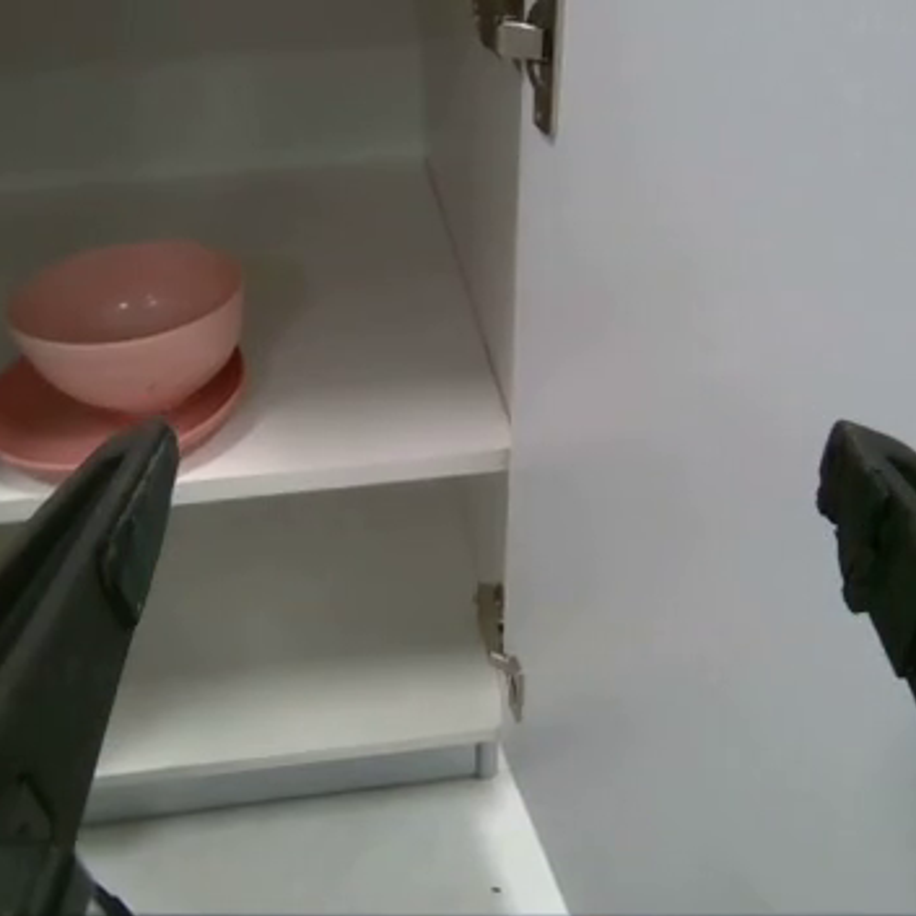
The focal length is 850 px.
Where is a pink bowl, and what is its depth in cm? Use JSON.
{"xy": [128, 312], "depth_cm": 57.4}
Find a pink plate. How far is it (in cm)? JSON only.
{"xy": [42, 429], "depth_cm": 51.3}
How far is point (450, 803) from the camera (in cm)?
76.4
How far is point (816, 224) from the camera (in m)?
0.215
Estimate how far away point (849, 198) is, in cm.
20.1
